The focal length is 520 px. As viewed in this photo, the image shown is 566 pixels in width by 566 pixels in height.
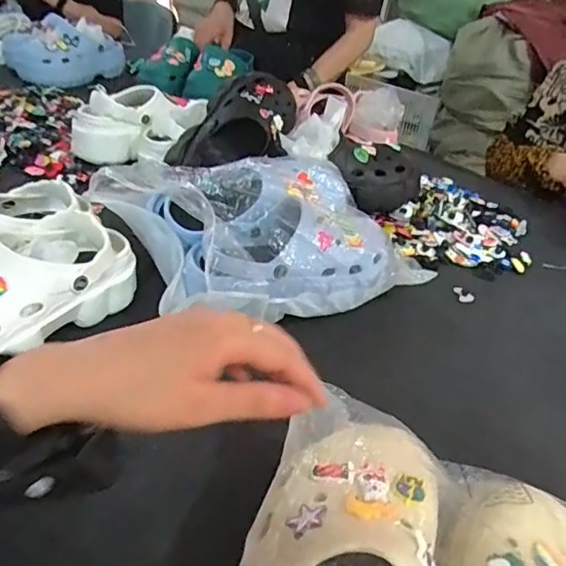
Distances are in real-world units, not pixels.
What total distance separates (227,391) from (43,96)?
1049 millimetres

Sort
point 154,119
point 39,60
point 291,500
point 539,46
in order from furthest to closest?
point 539,46, point 39,60, point 154,119, point 291,500

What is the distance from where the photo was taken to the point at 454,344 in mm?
622

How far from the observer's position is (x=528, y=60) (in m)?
2.306

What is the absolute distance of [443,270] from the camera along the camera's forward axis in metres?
0.733

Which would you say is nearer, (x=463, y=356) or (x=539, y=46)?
(x=463, y=356)

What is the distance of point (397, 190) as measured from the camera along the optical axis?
819 mm

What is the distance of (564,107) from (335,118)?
1.866ft

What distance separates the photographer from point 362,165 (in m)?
0.792

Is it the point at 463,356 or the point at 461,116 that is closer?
the point at 463,356

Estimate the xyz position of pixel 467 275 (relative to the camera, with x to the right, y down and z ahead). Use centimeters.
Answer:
(25.8, -1.0, 73.1)

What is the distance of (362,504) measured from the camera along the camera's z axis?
0.329 m

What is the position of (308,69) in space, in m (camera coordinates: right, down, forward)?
(0.058, -0.482, 1.182)

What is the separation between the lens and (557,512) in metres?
0.348

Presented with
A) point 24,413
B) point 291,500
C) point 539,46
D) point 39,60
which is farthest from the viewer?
point 539,46

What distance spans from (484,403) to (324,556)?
32.5 cm

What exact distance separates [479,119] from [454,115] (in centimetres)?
18.7

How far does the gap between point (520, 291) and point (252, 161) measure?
15.84 inches

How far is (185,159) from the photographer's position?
747mm

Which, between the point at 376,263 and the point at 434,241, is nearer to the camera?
the point at 376,263

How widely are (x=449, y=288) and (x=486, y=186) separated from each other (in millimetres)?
444

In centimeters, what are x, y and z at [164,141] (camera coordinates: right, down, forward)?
(-18.8, -22.4, 83.0)

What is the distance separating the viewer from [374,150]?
0.821 m
